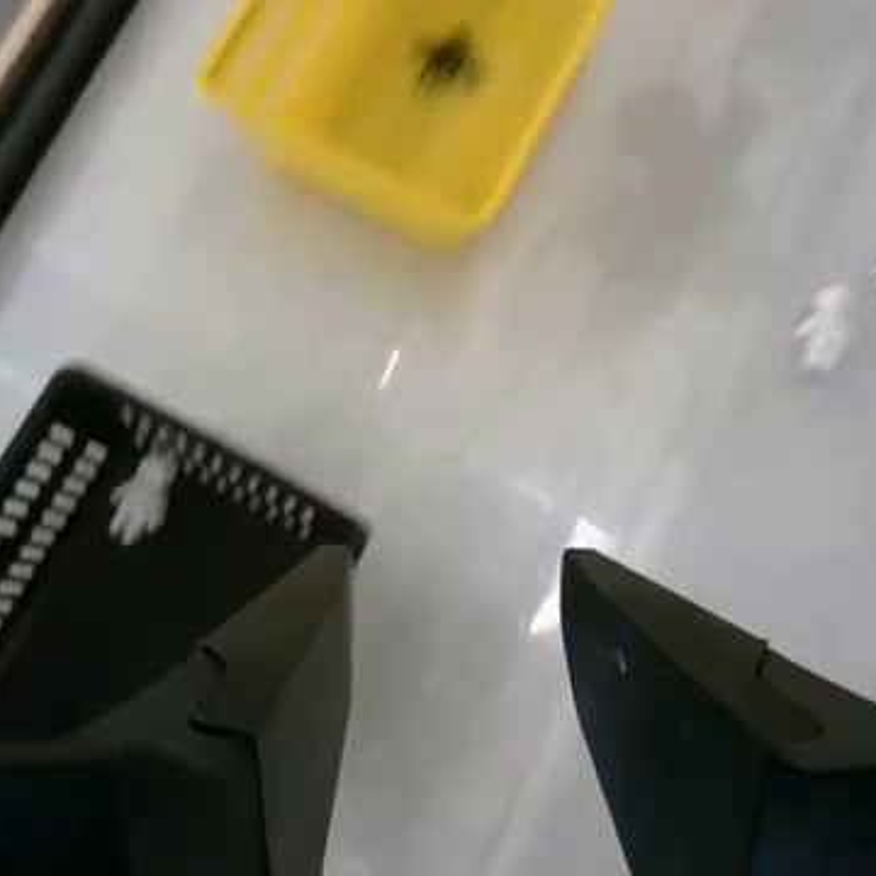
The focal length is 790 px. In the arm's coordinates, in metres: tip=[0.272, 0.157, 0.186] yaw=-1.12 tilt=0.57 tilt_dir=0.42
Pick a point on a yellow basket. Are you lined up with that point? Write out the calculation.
Yellow basket: at (407, 98)
Spot straight below the gripper: (412, 610)
Error right in the image ≈ 0.000 m
Error up in the image ≈ 0.208 m
Image right, in the arm's axes = (cos(yaw), sin(yaw)) = (cos(-1.12), sin(-1.12)) = (0.436, -0.900)
Image up, in the arm's axes = (-sin(yaw), cos(yaw)) = (0.900, 0.436)
Move = error right × image right + error up × image up = 0.000 × (0.436, -0.900) + 0.208 × (0.900, 0.436) = (0.187, 0.091) m
New position = tip + move = (0.272, 0.157) + (0.187, 0.091) = (0.459, 0.248) m
Distance to move = √(0.187² + 0.091²) = 0.208 m
Lined up (within 0.02 m)? 0.208 ≥ 0.02, so no
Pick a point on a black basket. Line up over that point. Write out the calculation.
Black basket: at (66, 607)
Spot straight below the gripper: (412, 610)
Error right in the image ≈ -0.126 m
Error up in the image ≈ 0.002 m
Image right, in the arm's axes = (cos(yaw), sin(yaw)) = (cos(-1.12), sin(-1.12)) = (0.436, -0.900)
Image up, in the arm's axes = (-sin(yaw), cos(yaw)) = (0.900, 0.436)
Move = error right × image right + error up × image up = -0.126 × (0.436, -0.900) + 0.002 × (0.900, 0.436) = (-0.053, 0.114) m
New position = tip + move = (0.272, 0.157) + (-0.053, 0.114) = (0.219, 0.271) m
Distance to move = √((-0.053)² + 0.114²) = 0.126 m
Lined up already (within 0.02 m)? 0.126 ≥ 0.02, so no
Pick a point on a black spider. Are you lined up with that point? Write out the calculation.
Black spider: at (451, 57)
Spot straight below the gripper: (412, 610)
Error right in the image ≈ 0.019 m
Error up in the image ≈ 0.227 m
Image right, in the arm's axes = (cos(yaw), sin(yaw)) = (cos(-1.12), sin(-1.12)) = (0.436, -0.900)
Image up, in the arm's axes = (-sin(yaw), cos(yaw)) = (0.900, 0.436)
Move = error right × image right + error up × image up = 0.019 × (0.436, -0.900) + 0.227 × (0.900, 0.436) = (0.213, 0.082) m
New position = tip + move = (0.272, 0.157) + (0.213, 0.082) = (0.485, 0.239) m
Distance to move = √(0.213² + 0.082²) = 0.228 m
Lined up (within 0.02 m)? 0.228 ≥ 0.02, so no
